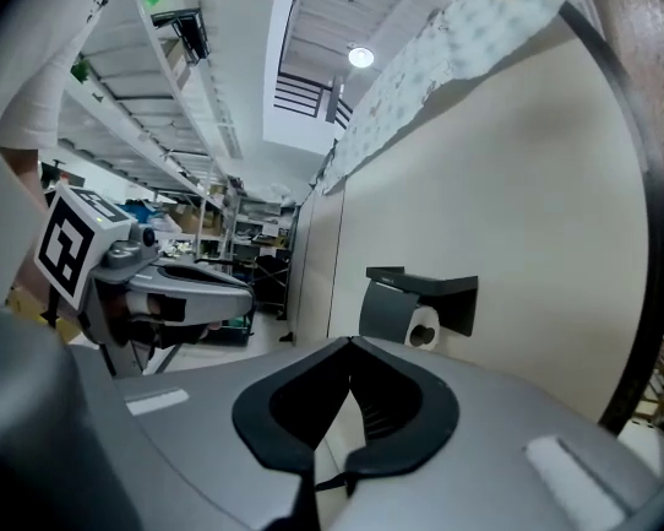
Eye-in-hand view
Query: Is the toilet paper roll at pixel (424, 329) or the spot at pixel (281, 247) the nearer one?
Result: toilet paper roll at pixel (424, 329)
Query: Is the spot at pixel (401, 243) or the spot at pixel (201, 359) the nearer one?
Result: spot at pixel (401, 243)
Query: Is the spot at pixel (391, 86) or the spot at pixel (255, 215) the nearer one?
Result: spot at pixel (391, 86)
